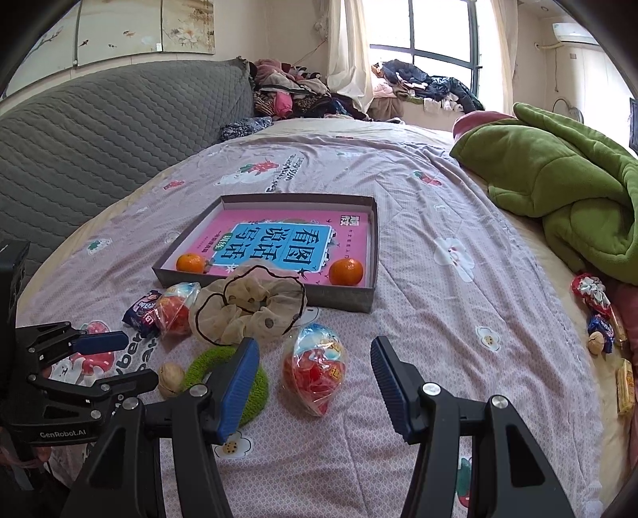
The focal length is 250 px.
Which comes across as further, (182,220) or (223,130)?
(223,130)

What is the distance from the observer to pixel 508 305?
238 millimetres

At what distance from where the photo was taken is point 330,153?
0.68 metres

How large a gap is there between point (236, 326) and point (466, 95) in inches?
123.54

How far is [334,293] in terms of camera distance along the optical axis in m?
0.25

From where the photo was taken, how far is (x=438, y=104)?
1.94m

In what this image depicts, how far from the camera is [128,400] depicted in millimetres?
61

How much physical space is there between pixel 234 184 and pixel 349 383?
1.746ft

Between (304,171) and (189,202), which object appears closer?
(189,202)

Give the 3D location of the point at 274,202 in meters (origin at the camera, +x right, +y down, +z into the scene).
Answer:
(-0.080, -0.144, 0.440)

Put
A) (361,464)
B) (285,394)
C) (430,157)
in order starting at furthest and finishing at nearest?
(430,157)
(285,394)
(361,464)

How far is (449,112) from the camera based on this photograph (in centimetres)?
195.9

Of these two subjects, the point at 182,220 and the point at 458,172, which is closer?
the point at 182,220

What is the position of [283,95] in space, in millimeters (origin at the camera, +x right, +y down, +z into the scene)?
(-260, -1425, 1491)

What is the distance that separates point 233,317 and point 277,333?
43mm

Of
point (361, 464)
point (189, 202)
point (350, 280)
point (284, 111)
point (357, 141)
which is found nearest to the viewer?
point (361, 464)

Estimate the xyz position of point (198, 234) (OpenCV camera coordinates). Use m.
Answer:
(-0.210, -0.079, 0.394)

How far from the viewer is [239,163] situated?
0.67 m

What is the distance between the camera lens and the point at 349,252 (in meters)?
0.34

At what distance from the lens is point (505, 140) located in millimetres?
430

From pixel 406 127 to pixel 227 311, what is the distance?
1.52 m

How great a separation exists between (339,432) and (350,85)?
255.6cm

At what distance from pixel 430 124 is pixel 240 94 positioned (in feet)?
6.75
